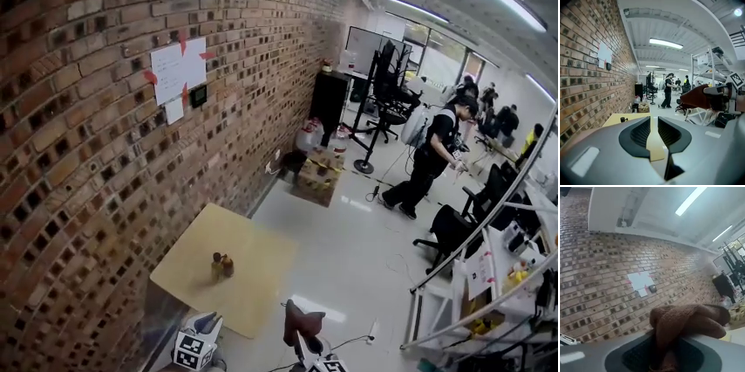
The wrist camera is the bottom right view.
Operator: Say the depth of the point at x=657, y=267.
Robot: Somewhere near 4.3 feet.
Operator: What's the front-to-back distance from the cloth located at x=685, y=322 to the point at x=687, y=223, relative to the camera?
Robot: The gap is 7.3 feet.
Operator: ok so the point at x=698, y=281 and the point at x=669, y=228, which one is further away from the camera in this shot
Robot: The point at x=669, y=228, it's more distant.
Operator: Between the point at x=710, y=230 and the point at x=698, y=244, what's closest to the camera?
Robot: the point at x=710, y=230
